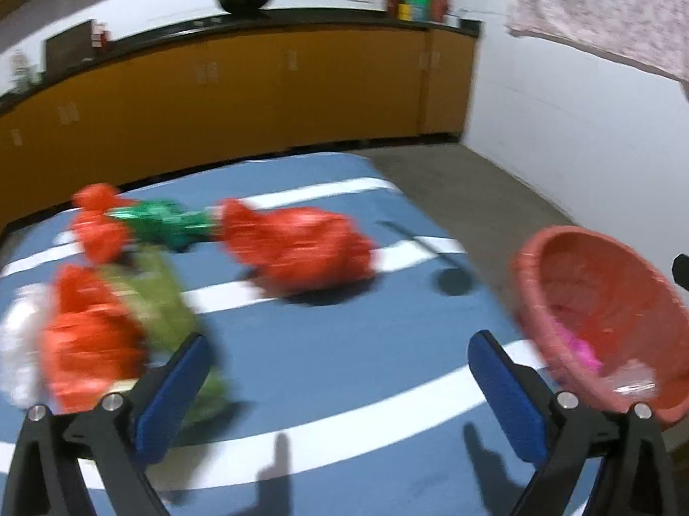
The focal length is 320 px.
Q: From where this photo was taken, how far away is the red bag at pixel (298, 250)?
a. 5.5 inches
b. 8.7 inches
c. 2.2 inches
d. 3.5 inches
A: b.
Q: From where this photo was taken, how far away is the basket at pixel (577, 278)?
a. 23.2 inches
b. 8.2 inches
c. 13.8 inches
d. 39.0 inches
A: c.
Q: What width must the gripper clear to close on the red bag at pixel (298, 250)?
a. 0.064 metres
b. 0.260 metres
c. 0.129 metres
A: a.
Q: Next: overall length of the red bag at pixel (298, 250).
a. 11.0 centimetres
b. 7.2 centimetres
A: a.
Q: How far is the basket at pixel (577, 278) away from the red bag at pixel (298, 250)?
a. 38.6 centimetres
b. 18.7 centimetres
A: a.
